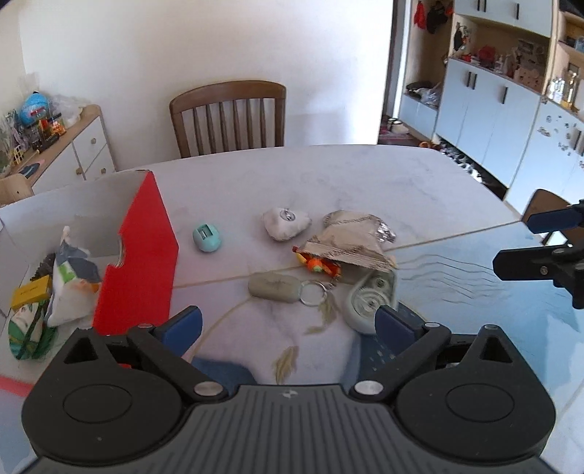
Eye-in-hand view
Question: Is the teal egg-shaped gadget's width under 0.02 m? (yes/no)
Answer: no

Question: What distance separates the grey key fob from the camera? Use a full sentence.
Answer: From where the picture was taken, the grey key fob is about 0.254 m away.

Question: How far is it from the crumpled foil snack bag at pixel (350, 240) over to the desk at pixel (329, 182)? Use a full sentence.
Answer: A string stretched from the crumpled foil snack bag to the desk would measure 0.174 m.

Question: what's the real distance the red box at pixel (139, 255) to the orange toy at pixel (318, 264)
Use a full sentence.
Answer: The actual distance between the red box and the orange toy is close to 0.169 m.

